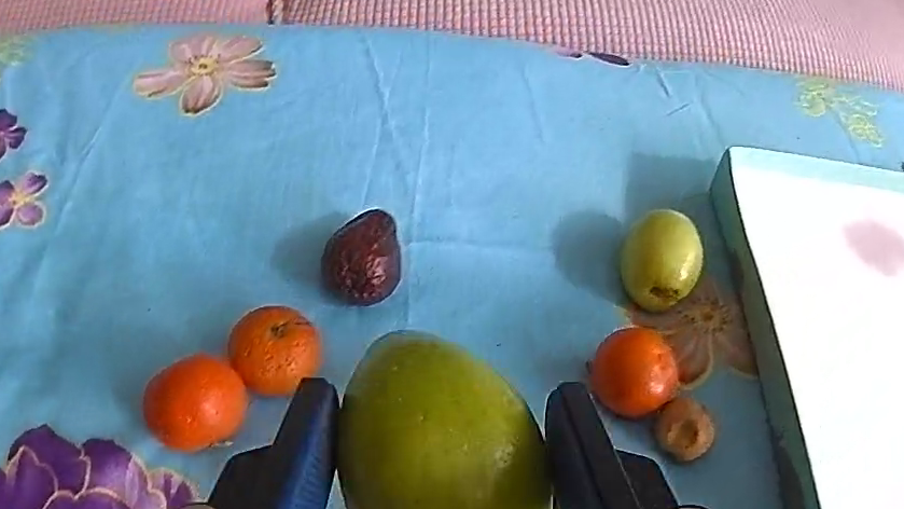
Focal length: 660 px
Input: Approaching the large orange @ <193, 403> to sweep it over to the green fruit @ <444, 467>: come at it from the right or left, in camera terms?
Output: left
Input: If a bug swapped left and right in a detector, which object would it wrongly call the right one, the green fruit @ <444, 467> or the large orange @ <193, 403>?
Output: the large orange
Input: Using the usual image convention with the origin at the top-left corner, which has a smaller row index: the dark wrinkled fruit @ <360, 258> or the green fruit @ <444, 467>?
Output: the dark wrinkled fruit
